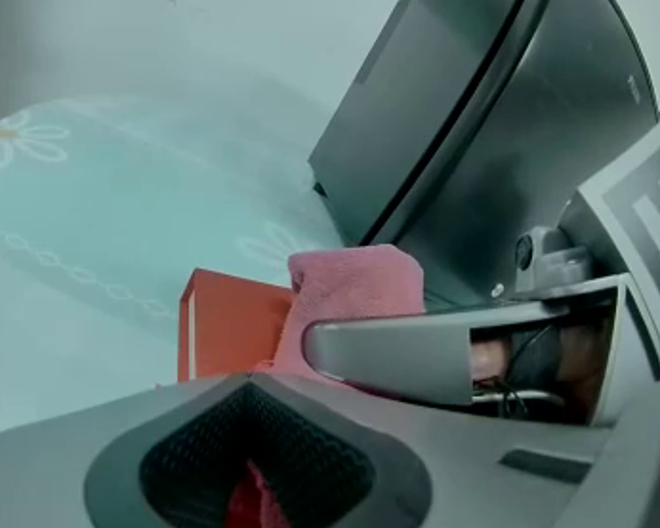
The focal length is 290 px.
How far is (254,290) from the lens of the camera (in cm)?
18.5

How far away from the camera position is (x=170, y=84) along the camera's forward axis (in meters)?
0.599

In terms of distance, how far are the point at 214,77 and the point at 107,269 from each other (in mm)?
707

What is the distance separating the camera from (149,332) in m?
0.149

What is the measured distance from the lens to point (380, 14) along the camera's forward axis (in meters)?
0.641

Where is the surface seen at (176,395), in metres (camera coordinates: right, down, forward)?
(-0.048, 0.045, 0.082)

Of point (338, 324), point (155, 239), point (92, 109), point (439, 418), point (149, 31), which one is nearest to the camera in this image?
point (439, 418)

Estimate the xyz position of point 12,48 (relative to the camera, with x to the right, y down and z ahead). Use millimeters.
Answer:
(-855, -609, 349)

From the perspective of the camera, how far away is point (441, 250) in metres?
0.346

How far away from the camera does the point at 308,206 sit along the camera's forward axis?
1.489ft

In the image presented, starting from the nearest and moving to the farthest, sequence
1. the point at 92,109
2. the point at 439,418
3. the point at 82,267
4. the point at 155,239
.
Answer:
the point at 439,418, the point at 82,267, the point at 155,239, the point at 92,109

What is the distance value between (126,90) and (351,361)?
0.873 meters

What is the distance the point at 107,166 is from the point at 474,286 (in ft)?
1.572

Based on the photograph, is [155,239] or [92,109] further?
[92,109]

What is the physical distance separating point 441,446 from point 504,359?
0.151ft

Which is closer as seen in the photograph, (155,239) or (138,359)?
(138,359)

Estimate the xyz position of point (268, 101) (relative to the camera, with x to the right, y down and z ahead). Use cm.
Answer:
(-15.5, -45.0, 70.8)

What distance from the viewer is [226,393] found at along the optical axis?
0.300ft

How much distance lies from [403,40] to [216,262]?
1.486 feet

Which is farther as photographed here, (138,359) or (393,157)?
(393,157)

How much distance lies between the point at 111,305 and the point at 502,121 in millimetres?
373

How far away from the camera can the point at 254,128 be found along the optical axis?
2.222 ft

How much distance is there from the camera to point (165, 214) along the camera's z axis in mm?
236
